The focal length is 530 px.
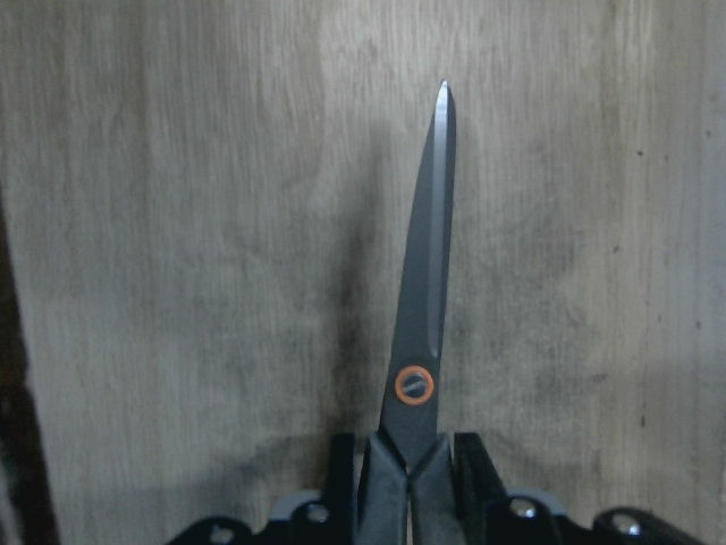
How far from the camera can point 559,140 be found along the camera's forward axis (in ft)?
0.524

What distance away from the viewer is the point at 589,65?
0.157 m

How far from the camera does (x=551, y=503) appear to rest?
11.6 centimetres

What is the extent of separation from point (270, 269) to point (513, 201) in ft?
0.253

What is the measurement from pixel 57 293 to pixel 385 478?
111mm

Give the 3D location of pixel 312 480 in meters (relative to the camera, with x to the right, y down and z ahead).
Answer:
(-0.017, 0.067, 0.170)

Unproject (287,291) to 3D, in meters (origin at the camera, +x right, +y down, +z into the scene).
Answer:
(-0.024, 0.005, 0.162)

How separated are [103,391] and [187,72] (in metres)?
0.100

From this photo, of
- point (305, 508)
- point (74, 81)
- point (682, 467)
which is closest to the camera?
point (305, 508)

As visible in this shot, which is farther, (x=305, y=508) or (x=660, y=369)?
(x=660, y=369)

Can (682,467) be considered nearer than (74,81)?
No

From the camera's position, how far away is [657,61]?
0.157 metres

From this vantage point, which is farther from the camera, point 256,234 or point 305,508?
point 256,234

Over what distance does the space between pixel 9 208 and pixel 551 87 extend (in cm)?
16.5

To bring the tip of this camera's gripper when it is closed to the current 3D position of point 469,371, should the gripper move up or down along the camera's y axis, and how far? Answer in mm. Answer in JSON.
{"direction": "up", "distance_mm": 27}

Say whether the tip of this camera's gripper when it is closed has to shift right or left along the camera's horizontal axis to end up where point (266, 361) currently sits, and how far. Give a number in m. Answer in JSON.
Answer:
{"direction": "left", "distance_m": 0.043}

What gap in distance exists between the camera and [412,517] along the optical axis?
14.0 cm

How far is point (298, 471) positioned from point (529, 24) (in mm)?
155

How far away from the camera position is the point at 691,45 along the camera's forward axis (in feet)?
0.505

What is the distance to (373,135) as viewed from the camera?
0.515ft

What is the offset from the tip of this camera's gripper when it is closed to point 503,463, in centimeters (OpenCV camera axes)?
(3.3, 0.4, 1.3)

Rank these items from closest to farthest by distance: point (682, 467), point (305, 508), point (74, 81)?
point (305, 508)
point (74, 81)
point (682, 467)

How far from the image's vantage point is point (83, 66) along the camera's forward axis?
15.1cm

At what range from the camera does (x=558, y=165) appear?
16.1cm

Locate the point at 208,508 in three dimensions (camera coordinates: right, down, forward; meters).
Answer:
(-0.051, 0.075, 0.170)

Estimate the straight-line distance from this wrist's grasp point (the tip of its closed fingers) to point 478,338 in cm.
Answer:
4.5

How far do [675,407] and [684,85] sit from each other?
0.327ft
